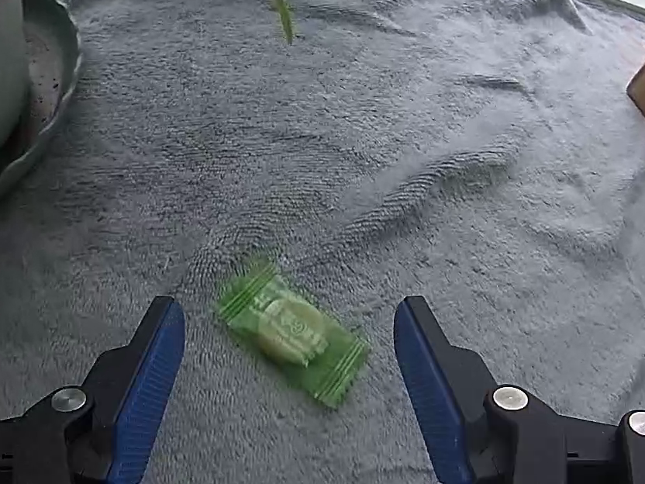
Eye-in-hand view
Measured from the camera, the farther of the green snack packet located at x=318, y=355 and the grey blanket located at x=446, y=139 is the grey blanket.
